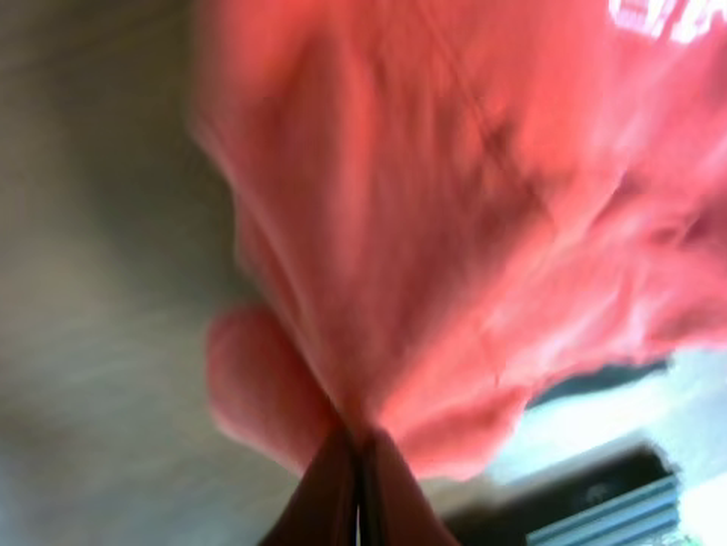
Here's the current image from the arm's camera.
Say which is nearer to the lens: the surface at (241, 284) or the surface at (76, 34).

The surface at (76, 34).

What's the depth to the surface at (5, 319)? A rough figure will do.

0.19 m.

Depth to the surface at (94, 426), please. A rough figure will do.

0.22 m.

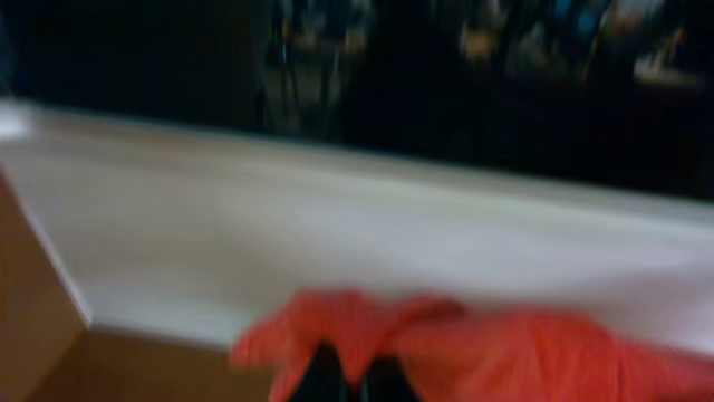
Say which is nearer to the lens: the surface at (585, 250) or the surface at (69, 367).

The surface at (585, 250).

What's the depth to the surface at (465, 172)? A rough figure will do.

0.43 m.

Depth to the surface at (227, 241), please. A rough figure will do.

0.50 m.

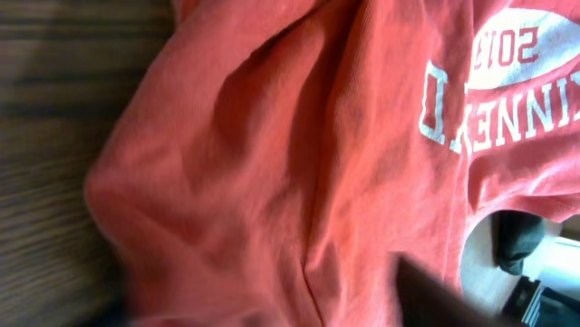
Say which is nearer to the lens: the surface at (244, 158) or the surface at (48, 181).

The surface at (48, 181).

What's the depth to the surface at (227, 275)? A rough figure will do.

0.10 m.

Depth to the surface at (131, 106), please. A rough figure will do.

0.09 m.

